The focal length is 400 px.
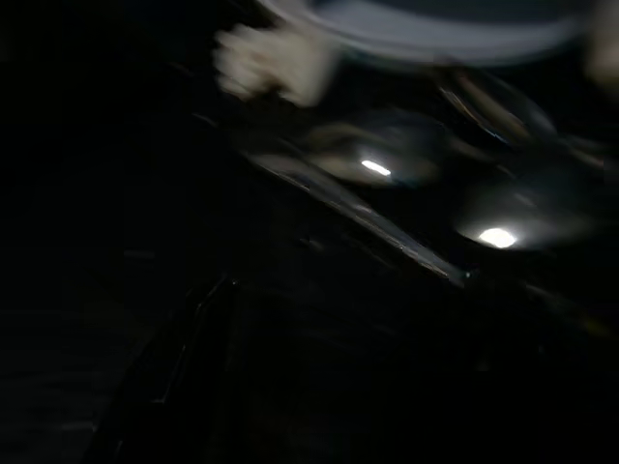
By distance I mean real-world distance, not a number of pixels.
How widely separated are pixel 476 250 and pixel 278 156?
0.08m

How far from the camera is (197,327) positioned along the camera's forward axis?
0.258 ft

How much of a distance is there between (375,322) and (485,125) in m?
0.08

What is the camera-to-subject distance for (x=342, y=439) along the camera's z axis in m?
0.10

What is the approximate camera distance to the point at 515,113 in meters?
0.14

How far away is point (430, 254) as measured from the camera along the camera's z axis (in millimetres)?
119

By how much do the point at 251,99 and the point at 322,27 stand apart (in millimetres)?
52

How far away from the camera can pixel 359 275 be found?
11.9cm

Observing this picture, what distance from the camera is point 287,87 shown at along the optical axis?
0.627 ft

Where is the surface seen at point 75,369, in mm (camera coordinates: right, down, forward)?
(-65, 38, 107)

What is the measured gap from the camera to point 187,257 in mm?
131

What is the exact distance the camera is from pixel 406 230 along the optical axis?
0.12m

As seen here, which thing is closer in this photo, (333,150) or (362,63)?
(333,150)

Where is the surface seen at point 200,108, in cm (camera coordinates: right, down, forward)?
(-5.2, -5.7, 18.1)

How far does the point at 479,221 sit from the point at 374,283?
38 mm

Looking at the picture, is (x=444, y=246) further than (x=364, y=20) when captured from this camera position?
No

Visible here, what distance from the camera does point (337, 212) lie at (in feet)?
0.42

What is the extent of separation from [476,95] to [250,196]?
0.10 m

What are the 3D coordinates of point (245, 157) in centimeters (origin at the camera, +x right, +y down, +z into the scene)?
(-2.7, -3.1, 15.9)

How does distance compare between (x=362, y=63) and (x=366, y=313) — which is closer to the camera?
(x=366, y=313)

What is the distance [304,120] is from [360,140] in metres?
0.06
